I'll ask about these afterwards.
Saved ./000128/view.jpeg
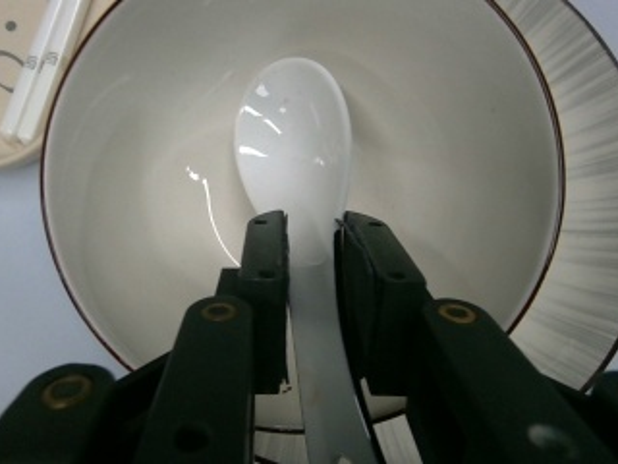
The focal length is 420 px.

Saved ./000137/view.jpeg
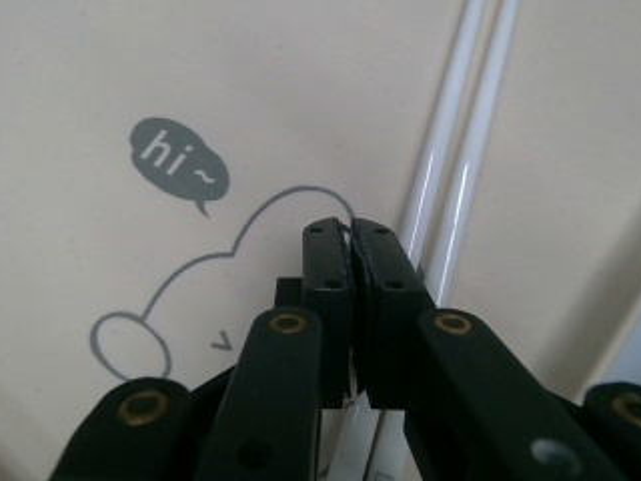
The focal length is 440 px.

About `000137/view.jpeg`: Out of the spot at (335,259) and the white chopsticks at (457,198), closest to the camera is the spot at (335,259).
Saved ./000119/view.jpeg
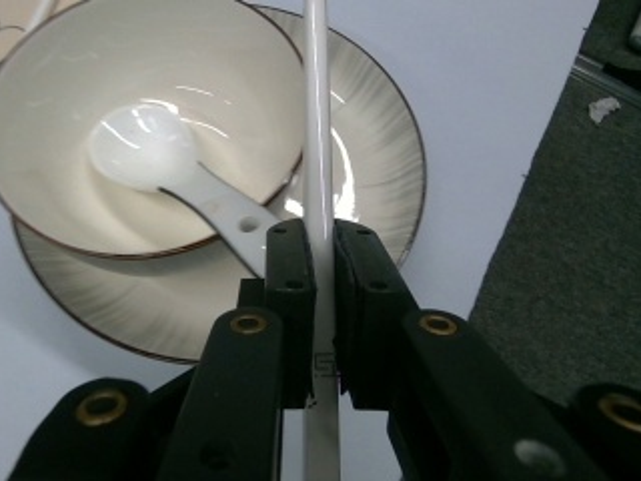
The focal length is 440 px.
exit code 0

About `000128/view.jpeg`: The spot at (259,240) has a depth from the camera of 0.090 metres.
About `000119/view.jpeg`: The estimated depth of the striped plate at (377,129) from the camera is 0.218 metres.
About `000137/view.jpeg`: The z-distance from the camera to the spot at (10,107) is 0.118 metres.
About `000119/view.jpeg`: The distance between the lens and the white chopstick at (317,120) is 0.111 metres.
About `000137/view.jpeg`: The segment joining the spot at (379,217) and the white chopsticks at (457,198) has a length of 0.023 metres.
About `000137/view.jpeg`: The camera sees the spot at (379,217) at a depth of 0.118 metres.
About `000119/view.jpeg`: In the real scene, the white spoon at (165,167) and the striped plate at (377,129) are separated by 0.104 metres, point to point.
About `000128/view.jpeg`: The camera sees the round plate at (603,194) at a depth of 0.147 metres.
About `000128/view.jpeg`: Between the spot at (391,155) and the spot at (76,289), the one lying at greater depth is the spot at (391,155).
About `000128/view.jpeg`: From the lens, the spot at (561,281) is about 0.150 metres away.
